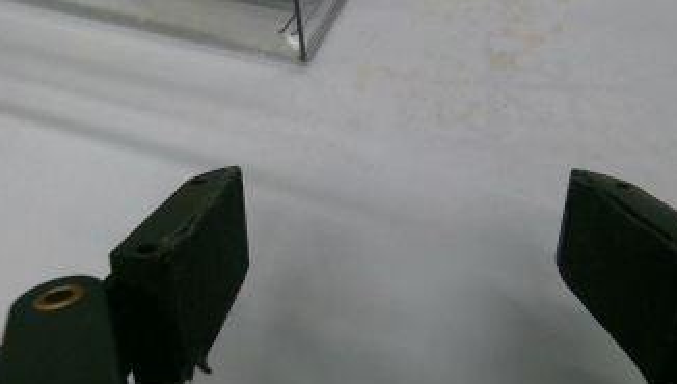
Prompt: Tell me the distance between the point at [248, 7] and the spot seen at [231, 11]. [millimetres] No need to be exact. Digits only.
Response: 7

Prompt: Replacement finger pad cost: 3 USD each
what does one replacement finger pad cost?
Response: A replacement finger pad costs 3 USD.

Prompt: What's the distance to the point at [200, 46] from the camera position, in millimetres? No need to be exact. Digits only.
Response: 173

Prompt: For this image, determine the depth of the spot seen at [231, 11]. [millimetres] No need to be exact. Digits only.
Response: 182

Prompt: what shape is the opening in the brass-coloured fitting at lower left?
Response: Round, like a ring

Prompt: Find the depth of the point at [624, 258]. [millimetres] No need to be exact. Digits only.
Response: 73

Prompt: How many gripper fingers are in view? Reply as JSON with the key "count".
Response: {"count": 2}

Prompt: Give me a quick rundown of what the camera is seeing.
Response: Two dark gripper fingers are held open over a pale, mostly bare surface with soft shadows. Part of a clear, thin-walled object shows at the top edge, left of centre. There are some faint brownish stains on the surface toward the upper right.

